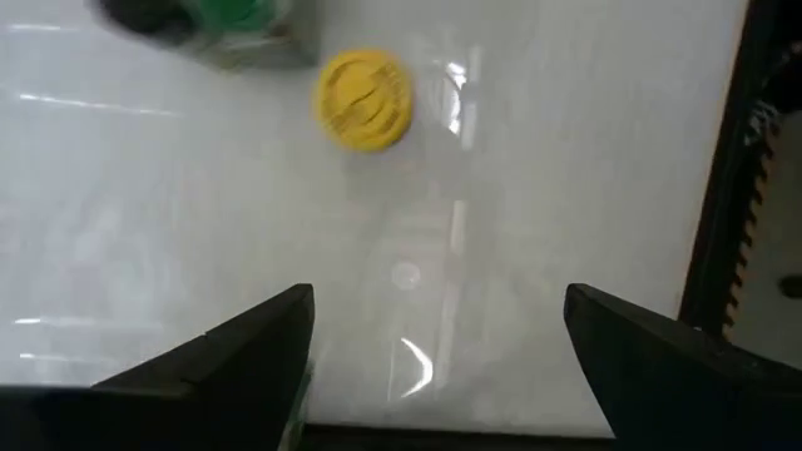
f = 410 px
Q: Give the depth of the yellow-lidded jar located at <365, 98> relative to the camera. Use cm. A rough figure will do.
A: 18 cm
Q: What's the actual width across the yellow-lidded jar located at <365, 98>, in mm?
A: 44 mm
